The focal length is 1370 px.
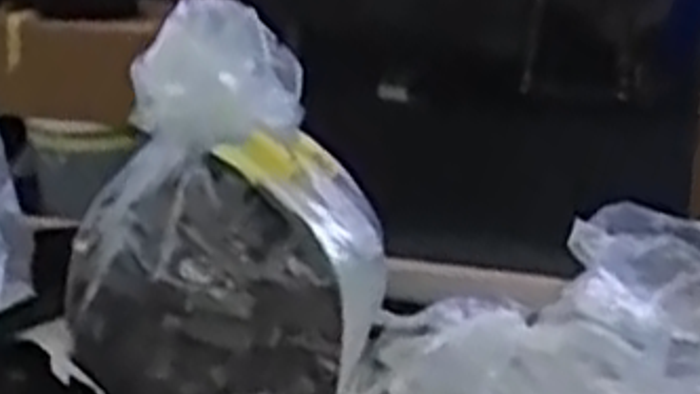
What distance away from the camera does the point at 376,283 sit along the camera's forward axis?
0.602 m

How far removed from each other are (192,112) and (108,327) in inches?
3.81

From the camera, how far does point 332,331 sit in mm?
547

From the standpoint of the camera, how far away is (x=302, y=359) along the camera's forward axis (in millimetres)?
543

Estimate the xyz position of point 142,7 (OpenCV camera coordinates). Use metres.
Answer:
(-0.414, -0.380, 2.802)

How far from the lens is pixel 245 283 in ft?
1.761

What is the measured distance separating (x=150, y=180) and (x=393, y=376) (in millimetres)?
147

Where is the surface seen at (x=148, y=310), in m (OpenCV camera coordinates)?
(-0.079, 0.045, 0.550)

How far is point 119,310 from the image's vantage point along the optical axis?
557 millimetres

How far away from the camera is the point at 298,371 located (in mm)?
545

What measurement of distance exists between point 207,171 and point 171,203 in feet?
0.081

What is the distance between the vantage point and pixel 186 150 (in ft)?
1.949

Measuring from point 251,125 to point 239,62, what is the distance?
3.0 centimetres

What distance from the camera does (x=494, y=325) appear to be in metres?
0.598

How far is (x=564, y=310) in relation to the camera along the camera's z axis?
2.017 ft

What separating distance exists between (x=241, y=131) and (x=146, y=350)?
0.102m

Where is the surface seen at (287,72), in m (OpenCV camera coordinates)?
(-0.028, -0.056, 0.625)

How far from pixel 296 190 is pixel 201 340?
8.2cm
